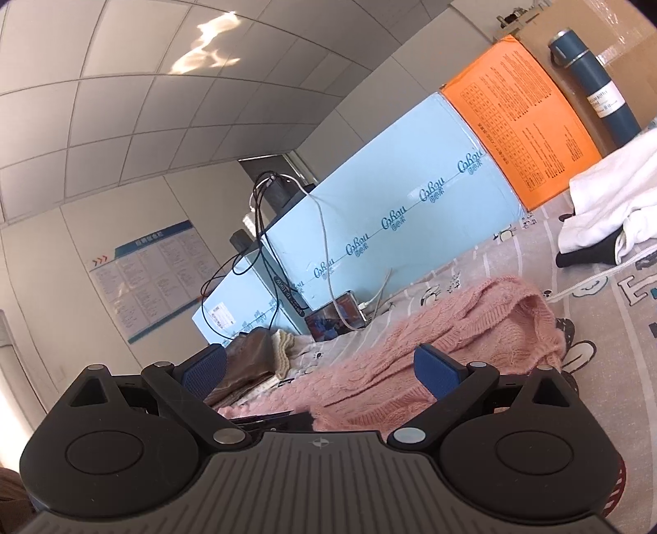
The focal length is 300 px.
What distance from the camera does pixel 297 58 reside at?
8.042ft

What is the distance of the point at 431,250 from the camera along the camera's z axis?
1.681ft

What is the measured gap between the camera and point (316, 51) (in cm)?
248.0

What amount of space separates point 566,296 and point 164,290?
8.540ft

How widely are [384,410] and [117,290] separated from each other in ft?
8.016

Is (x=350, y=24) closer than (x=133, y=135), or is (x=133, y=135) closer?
(x=133, y=135)

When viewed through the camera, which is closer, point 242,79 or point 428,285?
point 428,285

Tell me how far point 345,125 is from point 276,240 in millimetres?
3991

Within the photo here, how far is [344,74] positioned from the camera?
3221 mm

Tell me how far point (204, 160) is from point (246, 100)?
2.945 feet

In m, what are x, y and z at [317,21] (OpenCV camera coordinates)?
(-0.006, -2.211, 2.020)

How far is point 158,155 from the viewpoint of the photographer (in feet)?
8.104

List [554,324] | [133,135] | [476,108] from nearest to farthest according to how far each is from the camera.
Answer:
[554,324], [476,108], [133,135]

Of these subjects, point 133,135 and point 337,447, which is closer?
point 337,447

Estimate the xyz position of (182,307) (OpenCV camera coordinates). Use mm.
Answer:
(-1126, 281, 2374)

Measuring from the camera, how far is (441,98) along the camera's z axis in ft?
1.404

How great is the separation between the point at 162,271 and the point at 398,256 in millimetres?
2364

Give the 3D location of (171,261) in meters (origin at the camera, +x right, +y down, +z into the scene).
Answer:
(-1.289, -0.104, 2.481)

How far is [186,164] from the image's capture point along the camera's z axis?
2.962m

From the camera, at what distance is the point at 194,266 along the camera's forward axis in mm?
2621

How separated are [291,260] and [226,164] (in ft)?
11.059

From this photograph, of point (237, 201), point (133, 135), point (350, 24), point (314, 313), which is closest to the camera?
point (314, 313)

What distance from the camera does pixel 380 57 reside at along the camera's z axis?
3.223 m
